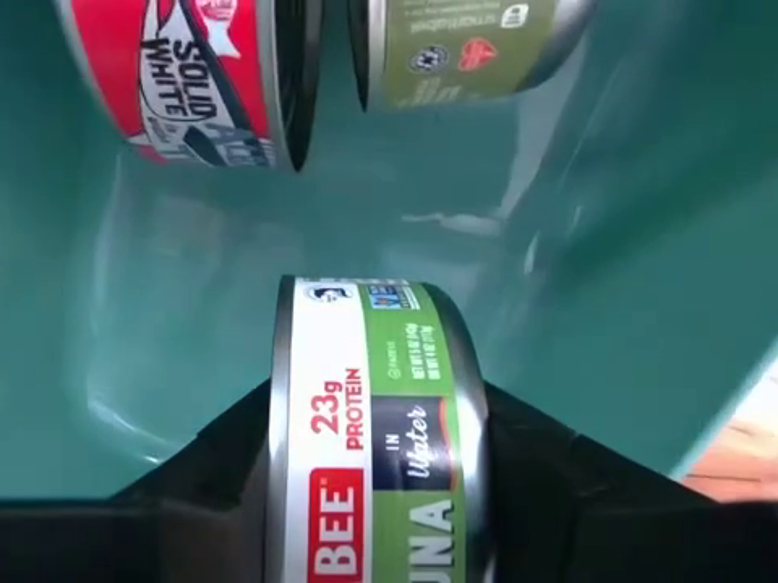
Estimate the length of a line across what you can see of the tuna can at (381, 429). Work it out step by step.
Actual size ≈ 3.0 cm
Endpoints: (269, 429), (482, 429)
Size in pixels = 482 − 269 = 213 px
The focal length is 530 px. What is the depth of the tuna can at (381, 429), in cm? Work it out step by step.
Depth = focal length × actual size ÷ size in pixels = 530 × 3.0 ÷ 213 = 7.5 cm
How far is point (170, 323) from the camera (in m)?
0.198
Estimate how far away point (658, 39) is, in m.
0.150
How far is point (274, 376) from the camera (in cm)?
7.8
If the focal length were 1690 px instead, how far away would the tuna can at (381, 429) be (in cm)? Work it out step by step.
Depth = focal length × actual size ÷ size in pixels = 1690 × 3.0 ÷ 213 = 23.8 cm
